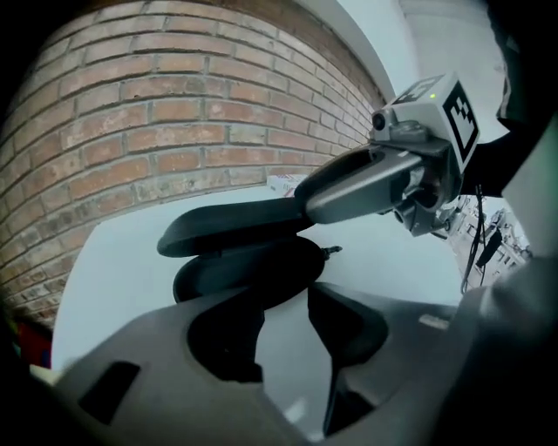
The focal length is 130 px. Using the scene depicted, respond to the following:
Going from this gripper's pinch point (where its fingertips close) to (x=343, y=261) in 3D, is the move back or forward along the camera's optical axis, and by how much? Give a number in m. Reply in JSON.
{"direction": "forward", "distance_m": 0.079}

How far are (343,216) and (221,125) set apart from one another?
1.166ft

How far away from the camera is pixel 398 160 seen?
76mm

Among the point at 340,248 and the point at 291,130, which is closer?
the point at 340,248

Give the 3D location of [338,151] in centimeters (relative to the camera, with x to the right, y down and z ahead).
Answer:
(29.4, -36.7, 61.1)

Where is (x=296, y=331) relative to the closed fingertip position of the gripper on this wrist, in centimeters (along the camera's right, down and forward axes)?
(0.6, 5.0, -0.8)

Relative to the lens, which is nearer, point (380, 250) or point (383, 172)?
point (383, 172)

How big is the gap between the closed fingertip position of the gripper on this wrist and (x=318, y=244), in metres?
0.121

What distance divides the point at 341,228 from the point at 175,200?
15.94 inches

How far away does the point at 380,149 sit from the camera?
3.99 inches

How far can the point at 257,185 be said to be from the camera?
0.426 meters

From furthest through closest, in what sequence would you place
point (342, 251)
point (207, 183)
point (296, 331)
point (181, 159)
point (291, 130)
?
point (291, 130), point (207, 183), point (181, 159), point (342, 251), point (296, 331)

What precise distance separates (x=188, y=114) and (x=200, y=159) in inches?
4.43

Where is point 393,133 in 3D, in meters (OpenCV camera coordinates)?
(0.104, -0.082, 0.087)

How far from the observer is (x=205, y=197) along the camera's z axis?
316 mm

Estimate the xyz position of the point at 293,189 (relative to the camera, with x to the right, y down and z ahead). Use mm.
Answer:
(29, -83, 338)

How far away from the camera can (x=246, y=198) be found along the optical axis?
0.338 meters

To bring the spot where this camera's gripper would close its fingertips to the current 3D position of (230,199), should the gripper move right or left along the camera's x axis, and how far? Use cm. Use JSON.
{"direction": "left", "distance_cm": 14.2}

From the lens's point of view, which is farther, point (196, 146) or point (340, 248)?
point (196, 146)

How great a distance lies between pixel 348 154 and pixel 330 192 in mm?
73

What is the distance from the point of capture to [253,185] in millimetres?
416

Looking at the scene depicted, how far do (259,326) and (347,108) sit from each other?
841 millimetres

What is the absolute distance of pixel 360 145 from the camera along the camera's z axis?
28.53 inches

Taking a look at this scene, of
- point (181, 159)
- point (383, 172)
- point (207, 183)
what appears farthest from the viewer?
point (207, 183)

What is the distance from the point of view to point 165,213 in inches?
9.12

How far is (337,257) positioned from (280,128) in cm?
40.6

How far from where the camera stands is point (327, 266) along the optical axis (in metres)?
0.178
